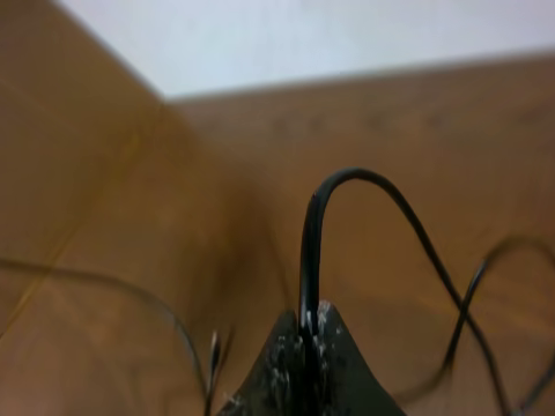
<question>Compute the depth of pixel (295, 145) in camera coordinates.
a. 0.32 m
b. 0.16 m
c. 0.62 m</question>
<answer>c.</answer>
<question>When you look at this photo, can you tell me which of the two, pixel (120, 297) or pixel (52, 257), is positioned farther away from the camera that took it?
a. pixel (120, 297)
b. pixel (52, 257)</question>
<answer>b.</answer>
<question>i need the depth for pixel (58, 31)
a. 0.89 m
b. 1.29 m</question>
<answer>a.</answer>
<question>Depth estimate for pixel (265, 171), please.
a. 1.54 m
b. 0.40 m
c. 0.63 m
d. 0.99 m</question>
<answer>c.</answer>
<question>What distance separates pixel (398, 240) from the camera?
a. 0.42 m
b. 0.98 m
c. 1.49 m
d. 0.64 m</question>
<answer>a.</answer>
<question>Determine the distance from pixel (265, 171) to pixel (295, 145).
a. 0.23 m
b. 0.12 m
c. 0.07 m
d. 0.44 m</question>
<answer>c.</answer>
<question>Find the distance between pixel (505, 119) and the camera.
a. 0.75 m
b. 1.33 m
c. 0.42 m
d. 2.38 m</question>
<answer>c.</answer>
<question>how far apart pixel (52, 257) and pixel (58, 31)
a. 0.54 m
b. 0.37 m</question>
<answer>a.</answer>
